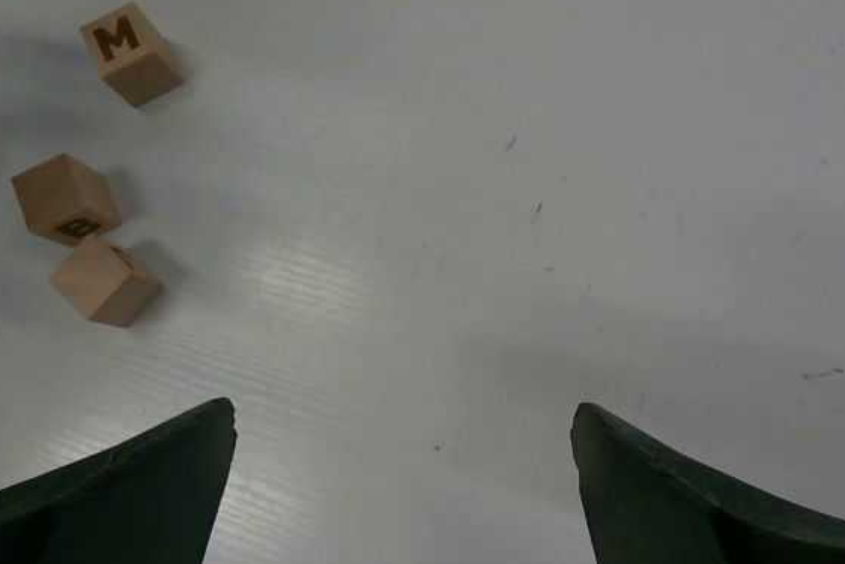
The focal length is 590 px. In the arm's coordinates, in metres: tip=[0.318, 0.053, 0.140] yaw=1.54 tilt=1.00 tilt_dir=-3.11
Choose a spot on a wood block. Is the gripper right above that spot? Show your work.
Wood block: at (134, 57)
Spot straight below the gripper: (438, 413)
Error right in the picture ≈ -0.141 m
Error up in the picture ≈ 0.165 m
Picture right, in the arm's axes = (cos(yaw), sin(yaw)) = (cos(1.54), sin(1.54)) = (0.031, 1.000)
Picture up, in the arm's axes = (-sin(yaw), cos(yaw)) = (-1.000, 0.031)
Move = error right × picture right + error up × picture up = -0.141 × (0.031, 1.000) + 0.165 × (-1.000, 0.031) = (-0.169, -0.136) m
Goal = tip + move = (0.318, 0.053) + (-0.169, -0.136) = (0.149, -0.083) m
Length of the move = √((-0.169)² + (-0.136)²) = 0.217 m
Lined up (within 0.02 m)? 0.217 ≥ 0.02, so no
